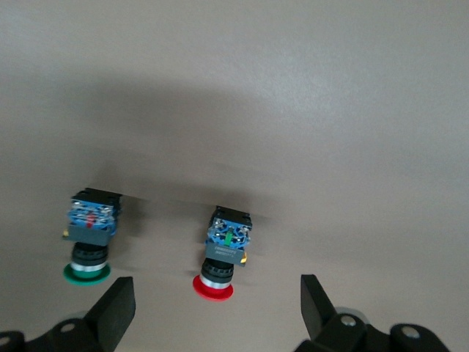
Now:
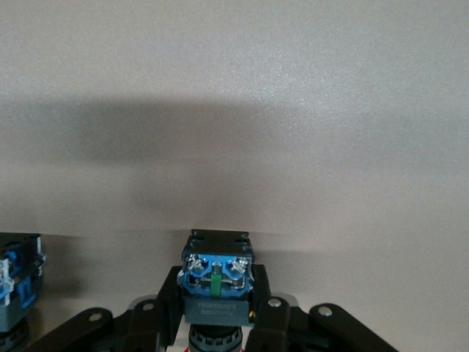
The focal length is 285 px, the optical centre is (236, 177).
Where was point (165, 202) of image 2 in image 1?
[202, 187]
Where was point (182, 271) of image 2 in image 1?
[211, 227]
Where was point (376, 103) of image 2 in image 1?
[337, 148]
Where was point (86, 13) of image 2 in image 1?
[177, 72]
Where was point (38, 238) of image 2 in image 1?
[120, 197]
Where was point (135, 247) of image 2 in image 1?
[178, 211]
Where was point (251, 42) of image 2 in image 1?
[269, 102]
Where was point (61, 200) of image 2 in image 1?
[139, 176]
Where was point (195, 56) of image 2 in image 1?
[235, 105]
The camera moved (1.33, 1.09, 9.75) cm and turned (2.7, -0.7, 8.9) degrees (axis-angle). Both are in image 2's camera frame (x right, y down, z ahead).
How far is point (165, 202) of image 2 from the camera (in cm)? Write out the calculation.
In image 1: (202, 187)
Lens distortion: small
With the camera's turn undone = (202, 187) rotated by (-2.7, 0.7, -8.9) degrees = (208, 205)
Disparity in x = 208 − 165 = 43 px
Pixels from centre = 208 − 236 = -28 px
Depth = (focal length × move right − pixels from centre × move ahead) ÷ disparity = (285 × 1.33 − (-28) × 9.75) ÷ 43 = (379.05 − (-273)) ÷ 43 = 652.05 ÷ 43 = 15.2 cm
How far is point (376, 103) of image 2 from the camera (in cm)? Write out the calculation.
In image 1: (337, 148)
Lens distortion: small
With the camera's turn undone = (337, 148) rotated by (-2.7, 0.7, -8.9) degrees = (336, 146)
Disparity in y = 146 − 103 = 43 px
Pixels from centre = 146 − 177 = -31 px
Depth = (focal length × move down − pixels from centre × move ahead) ÷ disparity = (285 × 1.09 − (-31) × 9.75) ÷ 43 = (310.65 − (-302.25)) ÷ 43 = 612.9 ÷ 43 = 14.3 cm
